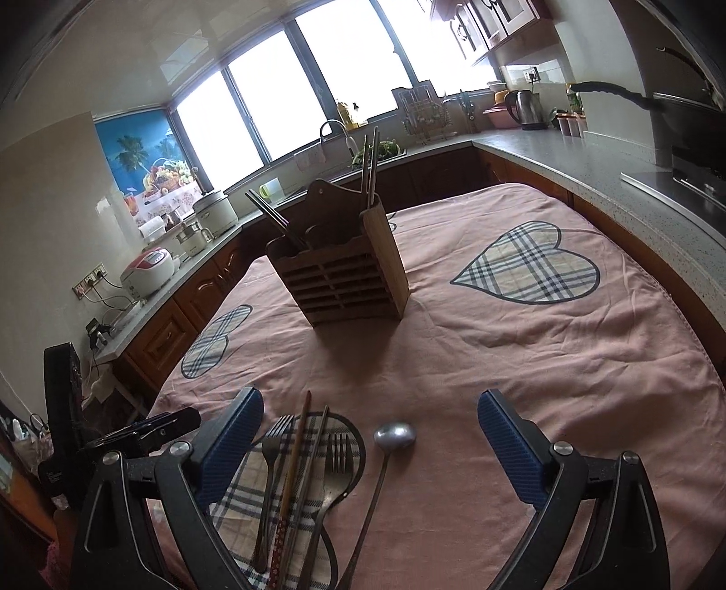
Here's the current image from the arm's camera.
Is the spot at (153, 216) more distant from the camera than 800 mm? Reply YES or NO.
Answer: YES
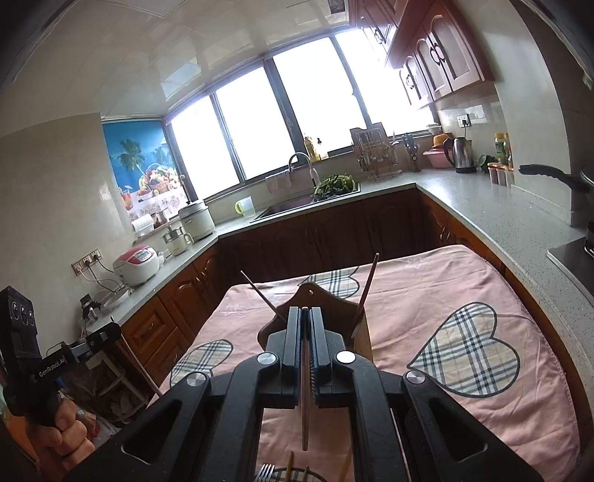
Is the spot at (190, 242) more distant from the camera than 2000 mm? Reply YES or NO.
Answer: NO
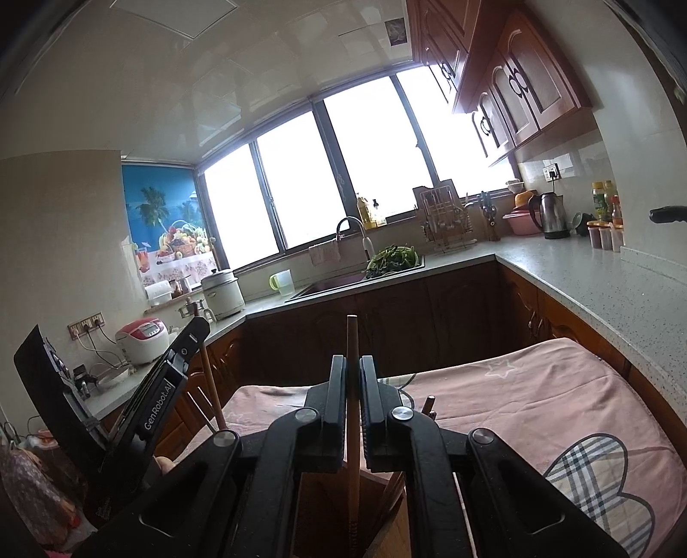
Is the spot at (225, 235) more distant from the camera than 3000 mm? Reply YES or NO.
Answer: NO
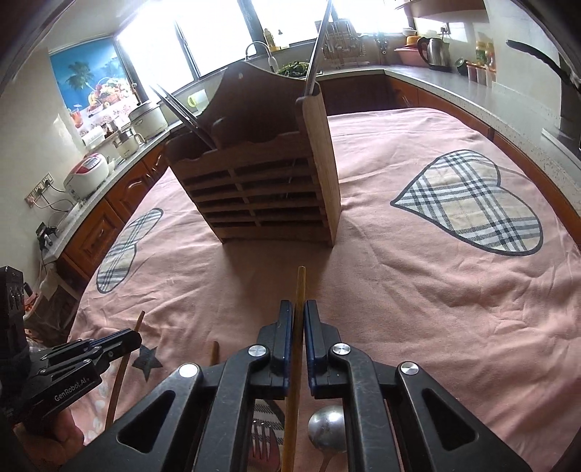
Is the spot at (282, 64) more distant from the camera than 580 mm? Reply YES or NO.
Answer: YES
